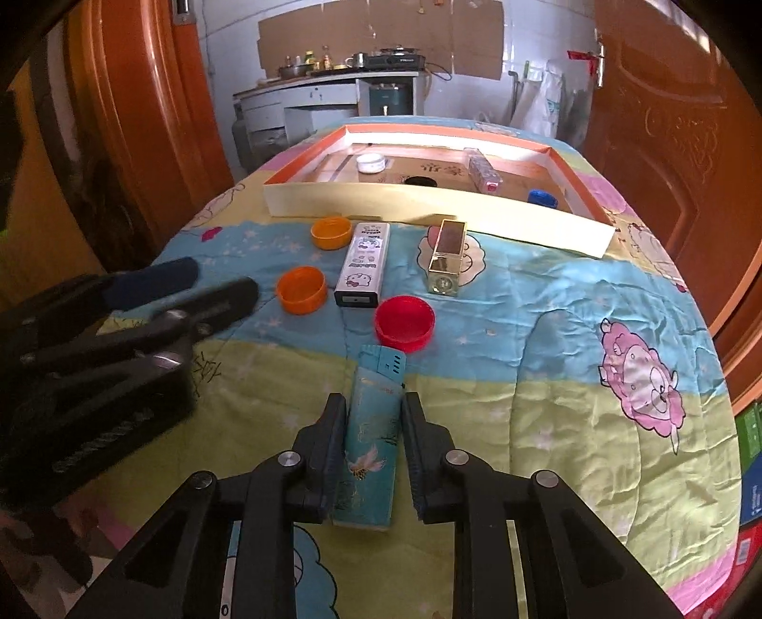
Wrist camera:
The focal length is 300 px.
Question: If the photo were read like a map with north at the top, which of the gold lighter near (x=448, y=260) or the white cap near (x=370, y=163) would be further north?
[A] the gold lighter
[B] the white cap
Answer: B

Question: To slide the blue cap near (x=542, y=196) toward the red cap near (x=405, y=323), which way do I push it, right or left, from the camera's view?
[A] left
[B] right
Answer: A

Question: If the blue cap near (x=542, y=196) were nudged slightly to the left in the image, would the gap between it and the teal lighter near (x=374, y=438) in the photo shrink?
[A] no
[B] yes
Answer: B

